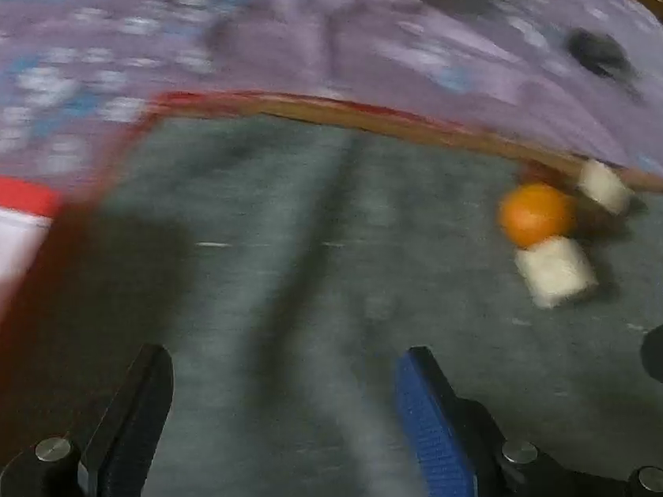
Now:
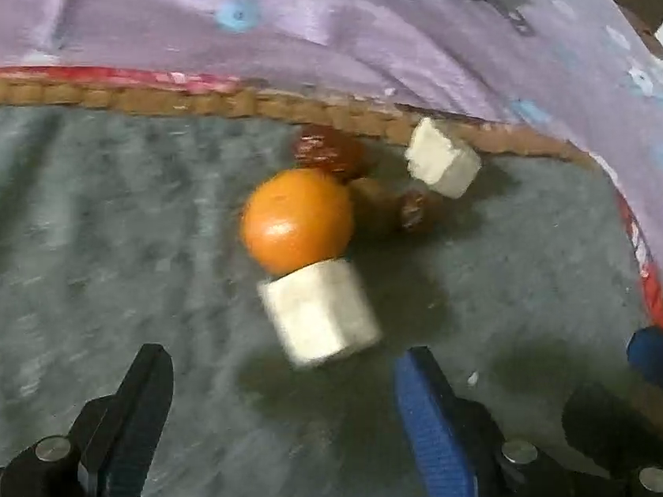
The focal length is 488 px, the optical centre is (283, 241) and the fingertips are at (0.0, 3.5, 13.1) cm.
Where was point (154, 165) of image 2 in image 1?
[432, 176]
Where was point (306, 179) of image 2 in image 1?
[543, 189]
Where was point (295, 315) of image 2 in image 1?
[544, 271]
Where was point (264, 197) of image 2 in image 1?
[513, 199]
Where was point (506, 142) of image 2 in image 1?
[639, 181]
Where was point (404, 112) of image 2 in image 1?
[575, 158]
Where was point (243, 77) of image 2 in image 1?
[481, 127]
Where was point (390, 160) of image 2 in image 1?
[574, 187]
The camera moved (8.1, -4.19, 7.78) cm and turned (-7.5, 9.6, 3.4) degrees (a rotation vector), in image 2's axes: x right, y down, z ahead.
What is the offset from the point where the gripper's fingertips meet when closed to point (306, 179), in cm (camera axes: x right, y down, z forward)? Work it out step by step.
Same point in image 1: (543, 189)
Lens distortion: too large to triangulate
Depth by eye ≈ 14.8 cm
Right of the camera = (x - centre x) * depth / focal length = (306 - 283) * 14.8 / 488 = 0.7 cm
Down from the camera = (y - centre y) * depth / focal length = (179 - 241) * 14.8 / 488 = -1.9 cm
Offset = (right, down, depth) - fingertips = (0.7, -1.9, 14.8) - (0.0, 3.5, 13.1) = (0.7, -5.4, 1.7) cm
Between the fingers? no
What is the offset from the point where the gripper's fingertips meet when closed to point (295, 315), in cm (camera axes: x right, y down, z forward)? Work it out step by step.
Same point in image 1: (544, 271)
Lens distortion: too large to triangulate
Depth by eye ≈ 13.5 cm
Right of the camera = (x - centre x) * depth / focal length = (295 - 283) * 13.5 / 488 = 0.3 cm
Down from the camera = (y - centre y) * depth / focal length = (315 - 241) * 13.5 / 488 = 2.0 cm
Offset = (right, down, depth) - fingertips = (0.3, 2.0, 13.5) - (0.0, 3.5, 13.1) = (0.3, -1.5, 0.4) cm
Between the fingers? maybe
